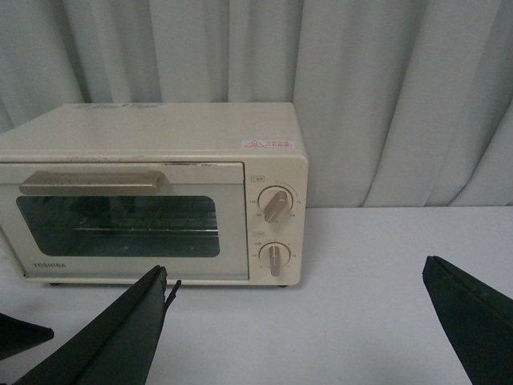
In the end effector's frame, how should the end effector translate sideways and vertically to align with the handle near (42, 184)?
left 21.5 cm, then down 7.2 cm
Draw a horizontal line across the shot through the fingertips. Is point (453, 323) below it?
yes
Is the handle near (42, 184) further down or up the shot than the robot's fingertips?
up
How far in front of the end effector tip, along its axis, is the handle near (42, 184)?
~19.2 cm
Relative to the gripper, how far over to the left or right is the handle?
left 21.5 cm
